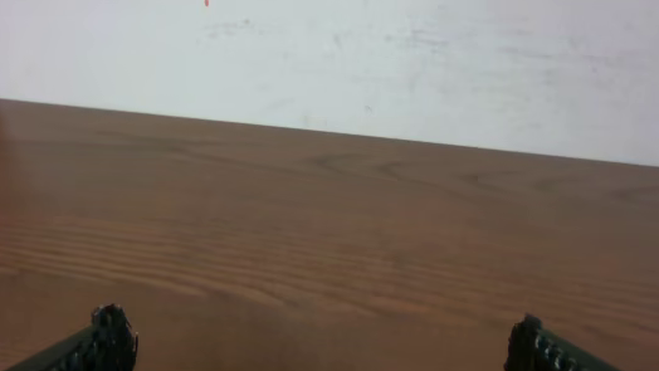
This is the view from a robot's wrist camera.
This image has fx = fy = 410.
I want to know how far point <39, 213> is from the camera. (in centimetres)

38.8 centimeters

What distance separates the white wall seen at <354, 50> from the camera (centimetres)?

56.0 centimeters

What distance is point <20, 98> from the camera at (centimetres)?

61.8 centimeters

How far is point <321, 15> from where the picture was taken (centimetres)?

54.1 centimeters

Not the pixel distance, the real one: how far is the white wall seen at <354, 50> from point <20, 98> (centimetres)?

51.4 centimeters

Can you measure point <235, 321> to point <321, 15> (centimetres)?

40.7 centimeters

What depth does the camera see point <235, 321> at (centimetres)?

29.9 centimeters

